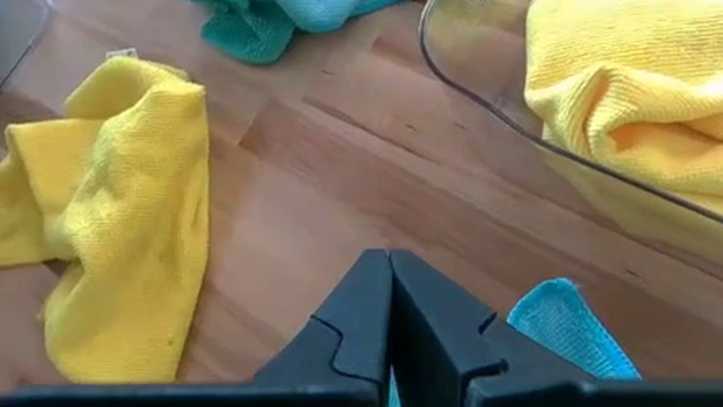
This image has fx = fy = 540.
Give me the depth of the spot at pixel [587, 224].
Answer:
268 millimeters.
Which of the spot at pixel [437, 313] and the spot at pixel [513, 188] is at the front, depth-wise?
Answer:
The spot at pixel [437, 313].
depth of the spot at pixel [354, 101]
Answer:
324 millimeters.
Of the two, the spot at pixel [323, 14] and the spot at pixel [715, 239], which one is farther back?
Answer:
The spot at pixel [323, 14].
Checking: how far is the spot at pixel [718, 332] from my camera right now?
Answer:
240 millimeters.
